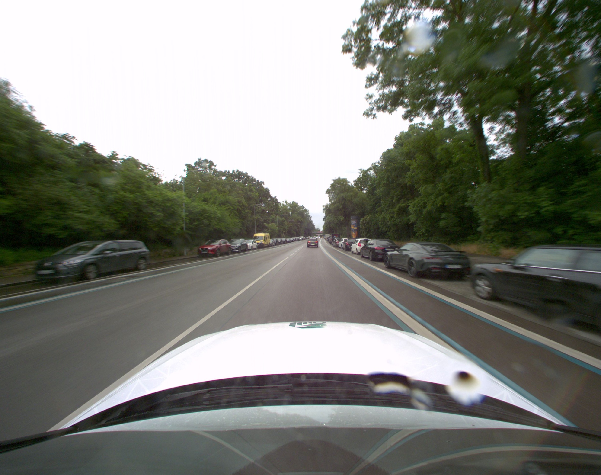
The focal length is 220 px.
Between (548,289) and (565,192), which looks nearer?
(548,289)

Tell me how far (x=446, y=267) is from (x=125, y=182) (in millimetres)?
19084

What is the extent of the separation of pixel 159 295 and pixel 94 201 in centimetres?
1180

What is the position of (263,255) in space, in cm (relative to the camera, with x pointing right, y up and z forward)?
(-383, -176, 2096)

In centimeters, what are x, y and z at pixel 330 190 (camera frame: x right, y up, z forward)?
(497, 877, 4394)

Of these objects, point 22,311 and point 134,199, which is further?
point 134,199

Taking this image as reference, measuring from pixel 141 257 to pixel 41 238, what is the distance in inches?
253

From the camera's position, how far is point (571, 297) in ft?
12.2

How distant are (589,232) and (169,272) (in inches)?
759

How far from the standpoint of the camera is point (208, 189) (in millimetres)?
34149

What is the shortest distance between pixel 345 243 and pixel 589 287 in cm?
2269

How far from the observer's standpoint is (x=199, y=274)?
1028 centimetres

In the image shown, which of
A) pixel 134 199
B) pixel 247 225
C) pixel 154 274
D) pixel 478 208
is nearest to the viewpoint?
pixel 154 274

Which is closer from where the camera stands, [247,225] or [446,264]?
[446,264]

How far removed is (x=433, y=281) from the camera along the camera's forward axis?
309 inches

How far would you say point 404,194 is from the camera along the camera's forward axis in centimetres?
2558

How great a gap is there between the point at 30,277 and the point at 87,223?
150 inches

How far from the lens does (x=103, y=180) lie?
1450 cm

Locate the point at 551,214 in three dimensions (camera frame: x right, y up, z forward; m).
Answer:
(11.71, 1.02, 10.66)

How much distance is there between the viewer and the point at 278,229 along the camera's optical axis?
6697cm

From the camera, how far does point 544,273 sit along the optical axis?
13.6 ft

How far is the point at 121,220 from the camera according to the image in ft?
56.3

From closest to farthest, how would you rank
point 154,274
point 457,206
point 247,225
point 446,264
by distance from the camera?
point 446,264, point 154,274, point 457,206, point 247,225
